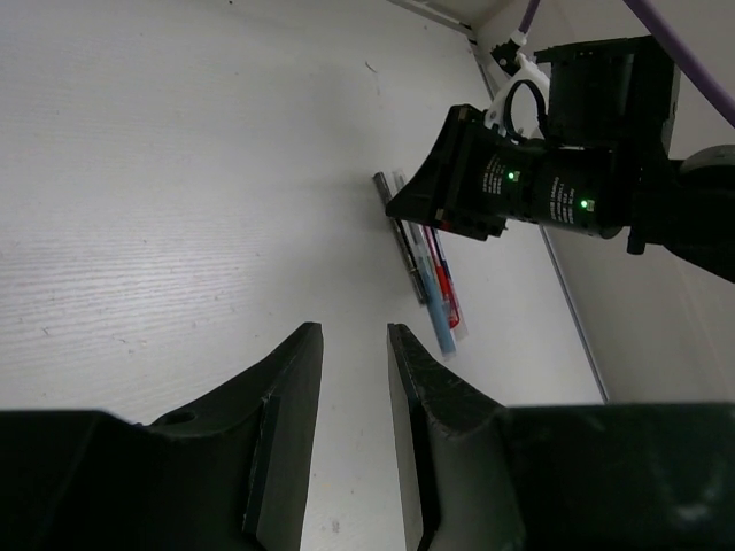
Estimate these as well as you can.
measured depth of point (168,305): 11.5 inches
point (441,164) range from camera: 14.4 inches
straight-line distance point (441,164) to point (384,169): 4.7 inches
